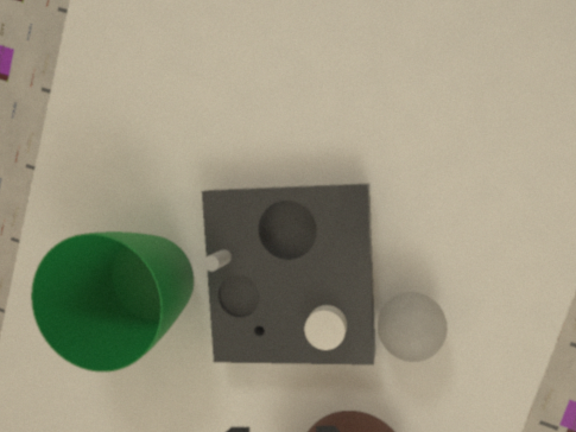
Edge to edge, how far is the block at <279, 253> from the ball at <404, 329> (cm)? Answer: 0.4 cm.
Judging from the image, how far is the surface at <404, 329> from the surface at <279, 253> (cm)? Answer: 12.9 cm.
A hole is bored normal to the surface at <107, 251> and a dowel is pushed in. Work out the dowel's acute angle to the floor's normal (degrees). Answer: 79 degrees.
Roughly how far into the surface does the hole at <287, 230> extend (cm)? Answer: 2.1 cm.
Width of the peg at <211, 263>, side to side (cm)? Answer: 1.3 cm.
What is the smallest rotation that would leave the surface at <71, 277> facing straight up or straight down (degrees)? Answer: 82 degrees.
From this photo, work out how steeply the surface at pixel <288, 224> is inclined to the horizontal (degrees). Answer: 0 degrees.
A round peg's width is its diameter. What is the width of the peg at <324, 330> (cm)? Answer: 3.4 cm.
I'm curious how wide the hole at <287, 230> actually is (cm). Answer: 5.1 cm.
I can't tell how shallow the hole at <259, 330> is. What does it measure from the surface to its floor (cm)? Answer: 1.8 cm.
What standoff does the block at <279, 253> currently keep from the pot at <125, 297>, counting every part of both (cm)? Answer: 1.9 cm.
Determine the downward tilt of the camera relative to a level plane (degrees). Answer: 76 degrees.
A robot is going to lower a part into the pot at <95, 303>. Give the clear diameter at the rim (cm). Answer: 10.9 cm.
